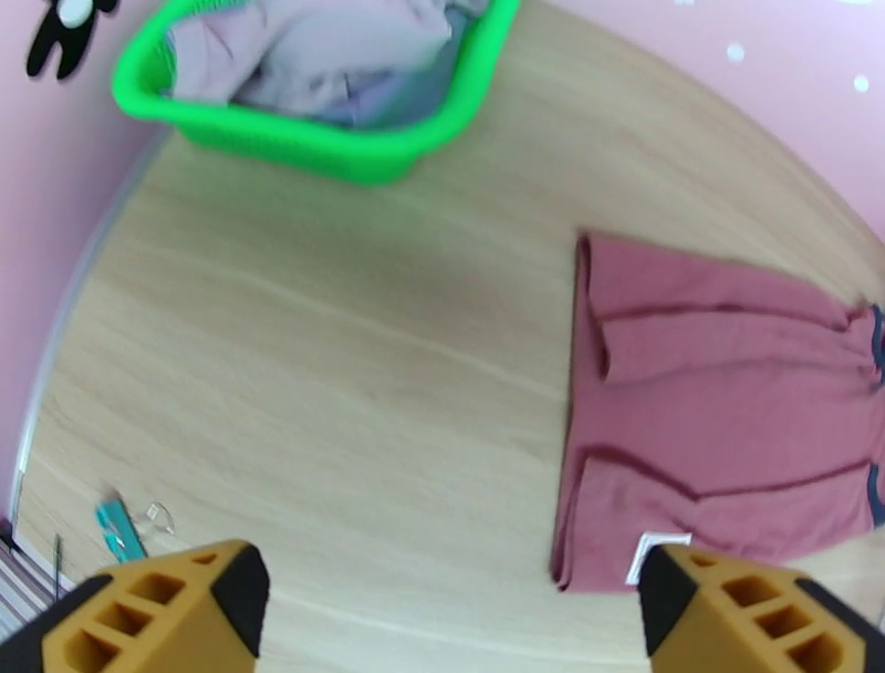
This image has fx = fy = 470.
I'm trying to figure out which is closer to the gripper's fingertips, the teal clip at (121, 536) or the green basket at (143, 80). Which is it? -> The teal clip
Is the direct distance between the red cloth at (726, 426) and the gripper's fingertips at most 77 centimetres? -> Yes
